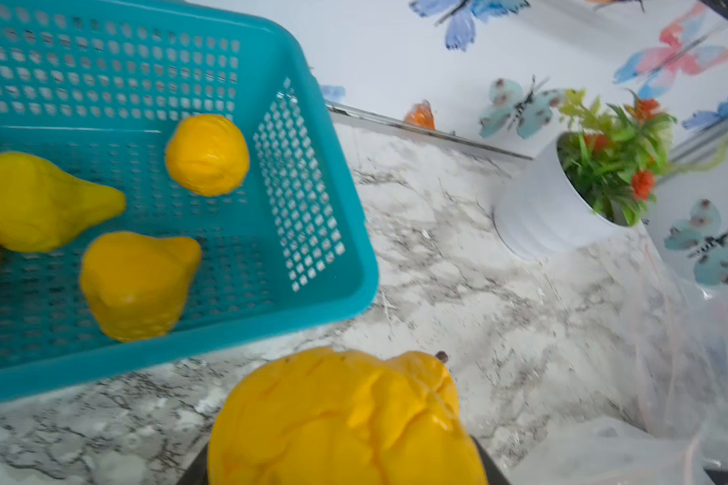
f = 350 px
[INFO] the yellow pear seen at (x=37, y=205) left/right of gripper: left
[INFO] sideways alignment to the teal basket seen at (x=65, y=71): left 21.1 cm
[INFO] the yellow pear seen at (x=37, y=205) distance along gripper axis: 15.9 cm
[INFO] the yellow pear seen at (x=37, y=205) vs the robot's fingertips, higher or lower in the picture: higher
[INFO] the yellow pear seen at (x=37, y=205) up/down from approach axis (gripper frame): up 1.0 cm
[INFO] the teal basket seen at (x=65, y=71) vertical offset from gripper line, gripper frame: up 8.4 cm
